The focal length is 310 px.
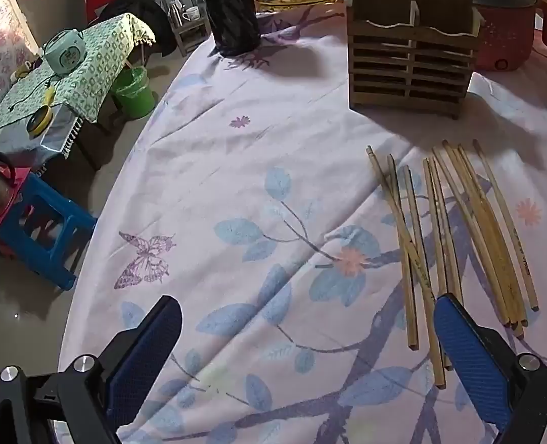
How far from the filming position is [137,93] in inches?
61.70

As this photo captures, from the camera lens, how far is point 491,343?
0.068 m

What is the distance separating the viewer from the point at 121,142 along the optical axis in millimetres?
1629

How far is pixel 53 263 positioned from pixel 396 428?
1.397m

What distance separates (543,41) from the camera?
30.7cm

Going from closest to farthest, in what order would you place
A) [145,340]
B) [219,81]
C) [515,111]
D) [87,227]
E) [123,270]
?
[145,340], [123,270], [515,111], [219,81], [87,227]

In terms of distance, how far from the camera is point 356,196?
29.0cm

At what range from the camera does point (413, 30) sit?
244 mm

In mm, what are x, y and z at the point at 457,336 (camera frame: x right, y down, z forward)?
(60, 39, 85)

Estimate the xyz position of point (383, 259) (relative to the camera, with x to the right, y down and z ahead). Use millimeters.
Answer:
(94, 33, 253)

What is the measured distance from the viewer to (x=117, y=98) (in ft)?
5.244

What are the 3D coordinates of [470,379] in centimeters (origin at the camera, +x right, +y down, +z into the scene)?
(5.8, 4.9, 7.2)

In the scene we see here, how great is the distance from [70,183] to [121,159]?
38.1 centimetres

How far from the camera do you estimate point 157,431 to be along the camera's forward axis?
8.00 inches

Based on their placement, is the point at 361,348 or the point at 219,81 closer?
the point at 361,348

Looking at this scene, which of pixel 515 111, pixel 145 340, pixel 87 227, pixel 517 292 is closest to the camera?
pixel 145 340

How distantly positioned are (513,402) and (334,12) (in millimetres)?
589

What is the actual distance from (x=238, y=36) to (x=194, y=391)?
1.627 feet

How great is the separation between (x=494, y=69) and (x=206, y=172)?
1.467ft

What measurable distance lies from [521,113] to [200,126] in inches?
17.47

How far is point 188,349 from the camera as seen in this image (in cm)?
24.0

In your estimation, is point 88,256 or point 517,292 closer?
point 517,292

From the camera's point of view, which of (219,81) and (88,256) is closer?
(88,256)
